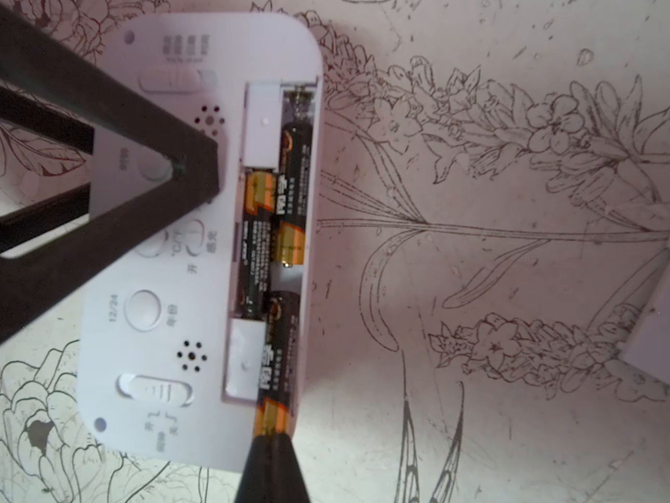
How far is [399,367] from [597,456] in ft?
0.264

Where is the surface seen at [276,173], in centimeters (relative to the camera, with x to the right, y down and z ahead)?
(-2.0, -2.3, 11.0)

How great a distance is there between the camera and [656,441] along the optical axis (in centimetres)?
15.9

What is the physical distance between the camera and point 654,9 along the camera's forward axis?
162 mm

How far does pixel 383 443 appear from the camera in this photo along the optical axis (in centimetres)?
15.4

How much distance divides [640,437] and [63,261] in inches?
8.17

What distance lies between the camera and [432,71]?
158 mm

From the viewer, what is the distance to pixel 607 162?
0.526 feet

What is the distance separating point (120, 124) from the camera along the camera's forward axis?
7.5 cm

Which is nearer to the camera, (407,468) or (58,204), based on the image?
(58,204)

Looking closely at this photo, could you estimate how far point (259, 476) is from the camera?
0.075 metres

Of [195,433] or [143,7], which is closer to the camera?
[195,433]

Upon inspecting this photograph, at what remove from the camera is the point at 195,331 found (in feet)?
0.344

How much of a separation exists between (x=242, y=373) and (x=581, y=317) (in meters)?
0.135

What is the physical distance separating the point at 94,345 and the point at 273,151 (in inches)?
3.31

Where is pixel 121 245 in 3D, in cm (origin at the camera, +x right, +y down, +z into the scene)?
(-5.3, -0.1, 7.9)

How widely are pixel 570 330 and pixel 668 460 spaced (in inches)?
2.22

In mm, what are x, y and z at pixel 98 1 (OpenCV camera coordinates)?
(-114, -113, 152)

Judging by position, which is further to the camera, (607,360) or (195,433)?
(607,360)

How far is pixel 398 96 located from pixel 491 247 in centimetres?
7.0

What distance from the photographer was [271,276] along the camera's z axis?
0.111 metres
